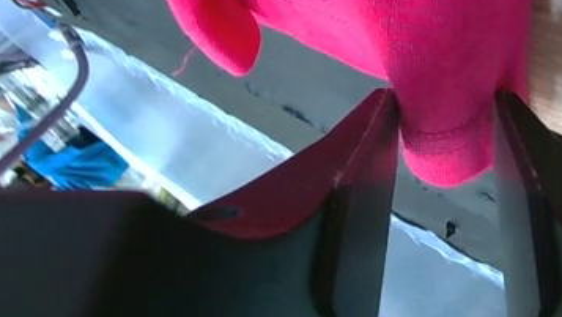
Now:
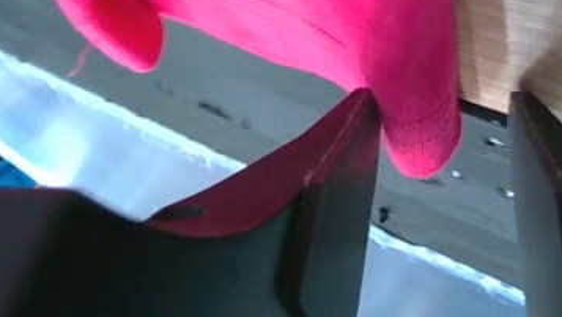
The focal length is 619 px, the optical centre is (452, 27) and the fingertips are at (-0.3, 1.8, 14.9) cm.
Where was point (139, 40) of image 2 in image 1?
[237, 46]
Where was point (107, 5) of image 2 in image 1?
[212, 12]
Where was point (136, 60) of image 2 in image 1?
[233, 64]
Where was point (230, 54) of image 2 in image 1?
[317, 62]
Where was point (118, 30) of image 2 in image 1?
[220, 36]
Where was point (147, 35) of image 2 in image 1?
[245, 42]
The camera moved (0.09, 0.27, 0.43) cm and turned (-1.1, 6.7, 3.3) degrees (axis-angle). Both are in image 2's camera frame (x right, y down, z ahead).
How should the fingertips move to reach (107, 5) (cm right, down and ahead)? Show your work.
In image 1: (212, 12)
Lens distortion: small, but there's too little parallax to triangulate reliably
Estimated depth ≈ 16.7 cm
Right of the camera = (x − centre x) × depth ÷ focal length = (107 − 452) × 16.7 ÷ 619 = -9.3 cm
Down from the camera = (y − centre y) × depth ÷ focal length = (5 − 27) × 16.7 ÷ 619 = -0.6 cm
From the fingertips = (right, down, depth) − fingertips = (-9.3, -0.6, 16.7) − (-0.3, 1.8, 14.9) = (-9.0, -2.4, 1.8) cm
Would closing now pinch that exact spot? no
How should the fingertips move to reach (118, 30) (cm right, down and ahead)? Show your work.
In image 1: (220, 36)
Lens distortion: small, but there's too little parallax to triangulate reliably
Estimated depth ≈ 17.0 cm
Right of the camera = (x − centre x) × depth ÷ focal length = (118 − 452) × 17.0 ÷ 619 = -9.2 cm
Down from the camera = (y − centre y) × depth ÷ focal length = (30 − 27) × 17.0 ÷ 619 = 0.1 cm
From the fingertips = (right, down, depth) − fingertips = (-9.2, 0.1, 17.0) − (-0.3, 1.8, 14.9) = (-8.9, -1.7, 2.1) cm
Would closing now pinch that exact spot? no
